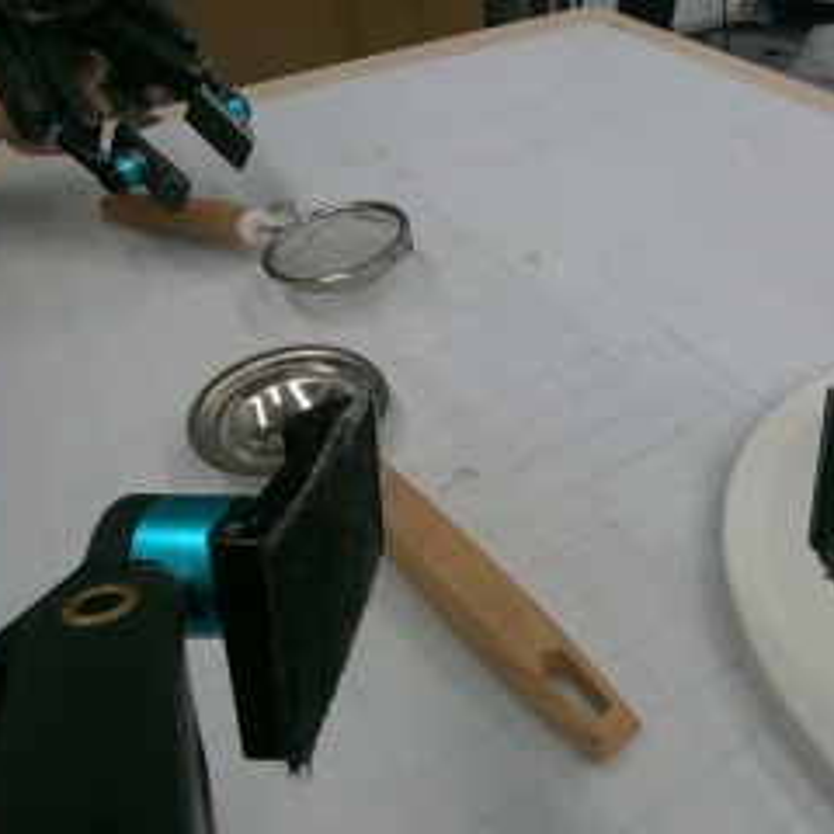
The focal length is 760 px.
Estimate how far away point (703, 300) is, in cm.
34.0
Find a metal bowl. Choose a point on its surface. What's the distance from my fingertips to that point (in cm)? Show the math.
Where the fingertips would meet: pixel (581, 459), depth ≈ 11.2 cm
Metal bowl: pixel (293, 377), depth ≈ 29.9 cm
Forward = object depth - fingertip depth = 29.9 - 11.2 = 18.7 cm
Right of the fingertips ≈ -9.9 cm
Down from the fingertips ≈ -2.2 cm
Straight-line distance = √(forward² + right² + down²) = √(18.7² + (-9.9)² + (-2.2)²) = 21.3 cm
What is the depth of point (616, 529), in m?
0.248
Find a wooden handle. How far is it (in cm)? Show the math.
Position in the image: (481, 602)
Edge pixels: (465, 642), (519, 588)
Apparent size = √((519 - 465)² + (642 - 588)²) = 76 px
True size ≈ 2.1 cm
Depth = focal length · true size / apparent size = 760 · 2.1 / 76 = 21.0 cm
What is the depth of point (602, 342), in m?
0.322
